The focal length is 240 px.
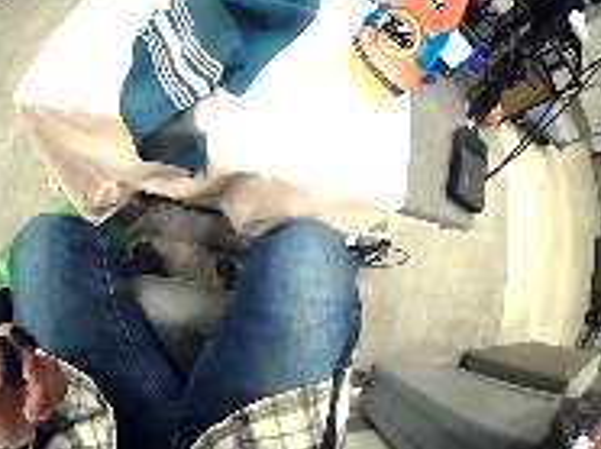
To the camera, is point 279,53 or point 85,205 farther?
point 85,205

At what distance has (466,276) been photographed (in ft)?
3.69

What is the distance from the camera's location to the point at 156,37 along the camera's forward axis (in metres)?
0.22

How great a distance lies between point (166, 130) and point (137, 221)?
0.70m

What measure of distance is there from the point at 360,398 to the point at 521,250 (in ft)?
4.46

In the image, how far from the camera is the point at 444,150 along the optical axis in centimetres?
35.1

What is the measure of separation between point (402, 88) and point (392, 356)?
3.564 feet

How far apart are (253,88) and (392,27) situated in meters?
0.19

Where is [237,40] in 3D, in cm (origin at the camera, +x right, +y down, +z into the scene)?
(-7.5, -21.7, 23.9)

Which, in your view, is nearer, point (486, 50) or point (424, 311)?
point (486, 50)

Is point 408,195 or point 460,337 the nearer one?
point 408,195

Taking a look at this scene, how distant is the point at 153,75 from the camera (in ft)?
0.75

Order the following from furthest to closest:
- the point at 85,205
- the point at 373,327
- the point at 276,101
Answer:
the point at 373,327 → the point at 85,205 → the point at 276,101

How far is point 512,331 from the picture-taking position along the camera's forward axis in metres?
1.11

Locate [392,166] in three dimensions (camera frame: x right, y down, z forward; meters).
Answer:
(0.123, -0.079, 0.311)

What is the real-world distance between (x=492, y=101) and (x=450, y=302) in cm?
103.9

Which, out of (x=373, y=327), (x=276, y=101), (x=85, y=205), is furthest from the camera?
(x=373, y=327)

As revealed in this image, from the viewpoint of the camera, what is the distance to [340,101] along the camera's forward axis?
308 mm

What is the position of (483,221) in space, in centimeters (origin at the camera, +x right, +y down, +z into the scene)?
(105.0, -2.2, 119.3)

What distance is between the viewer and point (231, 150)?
0.27m

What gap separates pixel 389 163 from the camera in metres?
0.31

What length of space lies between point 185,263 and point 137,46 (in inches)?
27.18

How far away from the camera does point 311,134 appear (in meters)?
0.29
